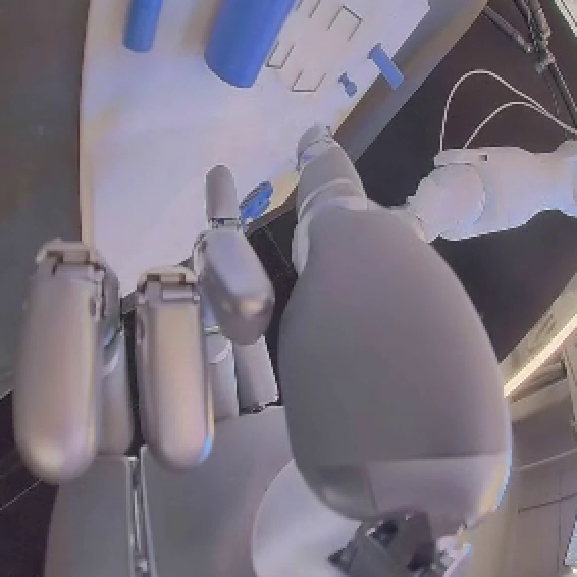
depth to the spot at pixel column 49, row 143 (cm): 10.1
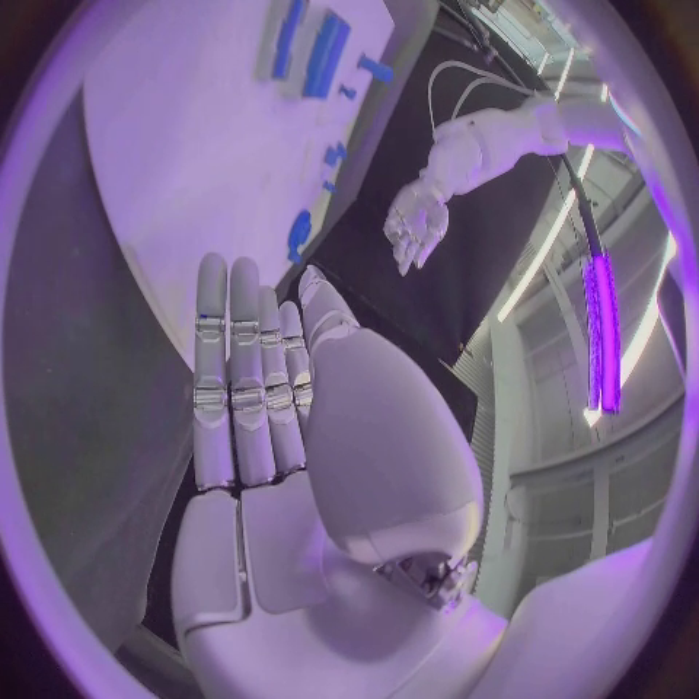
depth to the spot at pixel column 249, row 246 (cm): 20.3
